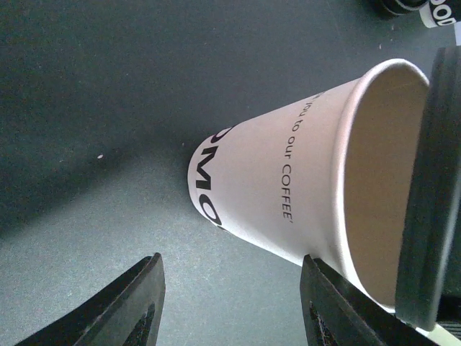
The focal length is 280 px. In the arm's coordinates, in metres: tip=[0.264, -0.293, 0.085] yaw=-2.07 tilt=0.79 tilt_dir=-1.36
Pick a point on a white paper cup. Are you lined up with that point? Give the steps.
White paper cup: pixel (310, 176)
Spot straight below the gripper: (149, 237)
Error right in the image ≈ 0.012 m
Error up in the image ≈ 0.032 m
Image right, in the arm's axes = (cos(yaw), sin(yaw)) = (cos(-2.07), sin(-2.07)) = (-0.479, -0.878)
Image up, in the arm's axes = (-sin(yaw), cos(yaw)) = (0.878, -0.479)
Move = error right × image right + error up × image up = 0.012 × (-0.479, -0.878) + 0.032 × (0.878, -0.479) = (0.022, -0.026) m
Goal = tip + move = (0.264, -0.293) + (0.022, -0.026) = (0.286, -0.319) m
Length of the move = √(0.022² + (-0.026)²) = 0.034 m
Lined up (within 0.02 m)? 0.034 ≥ 0.02, so no
